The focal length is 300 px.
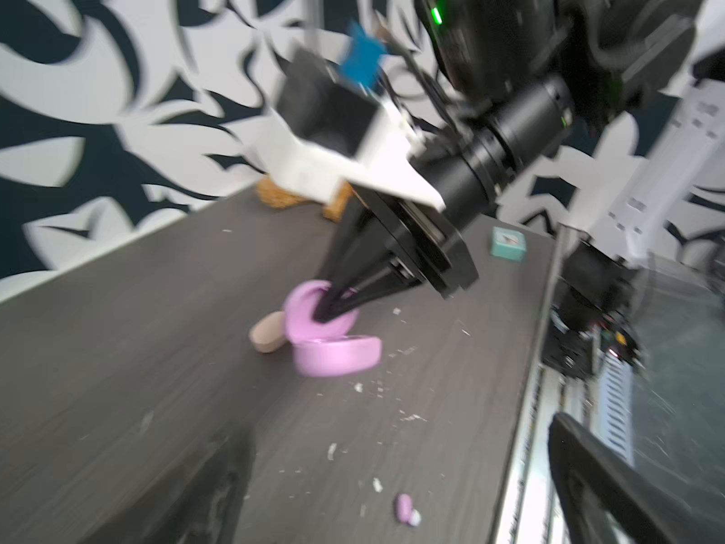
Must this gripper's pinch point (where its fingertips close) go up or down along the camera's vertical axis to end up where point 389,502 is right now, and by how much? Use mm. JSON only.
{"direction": "down", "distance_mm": 174}

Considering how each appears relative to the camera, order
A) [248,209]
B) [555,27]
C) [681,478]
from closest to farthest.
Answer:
[555,27], [681,478], [248,209]

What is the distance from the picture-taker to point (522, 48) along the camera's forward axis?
14.9cm

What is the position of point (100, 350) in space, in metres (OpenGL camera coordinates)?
(-0.346, -0.096, -0.455)

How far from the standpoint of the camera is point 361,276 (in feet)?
0.618

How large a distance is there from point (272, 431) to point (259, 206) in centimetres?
48.6

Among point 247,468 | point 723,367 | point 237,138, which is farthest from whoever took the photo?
point 237,138

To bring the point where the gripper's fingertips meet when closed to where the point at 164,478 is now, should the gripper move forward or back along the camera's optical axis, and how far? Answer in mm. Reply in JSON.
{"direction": "back", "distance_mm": 21}

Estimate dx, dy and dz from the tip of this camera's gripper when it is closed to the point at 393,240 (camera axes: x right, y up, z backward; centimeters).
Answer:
(0.8, 6.4, -7.5)

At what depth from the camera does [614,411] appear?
37.0cm

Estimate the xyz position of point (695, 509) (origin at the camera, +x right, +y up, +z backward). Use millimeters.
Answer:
(358, -239, -295)

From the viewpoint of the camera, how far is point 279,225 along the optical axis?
66.7 cm

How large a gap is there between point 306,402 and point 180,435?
137 millimetres

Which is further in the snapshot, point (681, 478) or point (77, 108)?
point (77, 108)

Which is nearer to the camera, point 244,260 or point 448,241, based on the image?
point 448,241

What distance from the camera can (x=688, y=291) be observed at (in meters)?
0.519

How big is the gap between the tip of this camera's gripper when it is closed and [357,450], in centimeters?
29.6

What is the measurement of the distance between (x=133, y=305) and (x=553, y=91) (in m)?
0.594

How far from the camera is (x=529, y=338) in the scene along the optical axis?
0.457 meters

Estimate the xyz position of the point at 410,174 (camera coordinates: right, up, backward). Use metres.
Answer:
(0.025, 0.047, -0.151)

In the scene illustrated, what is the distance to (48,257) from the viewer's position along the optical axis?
0.575 metres

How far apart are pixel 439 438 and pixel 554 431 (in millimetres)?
311

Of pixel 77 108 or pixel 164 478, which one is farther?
pixel 77 108

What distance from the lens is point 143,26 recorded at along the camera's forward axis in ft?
1.845

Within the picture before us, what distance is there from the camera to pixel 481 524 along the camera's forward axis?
30.2 cm

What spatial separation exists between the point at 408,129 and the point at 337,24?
815mm

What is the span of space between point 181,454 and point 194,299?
8.90 inches
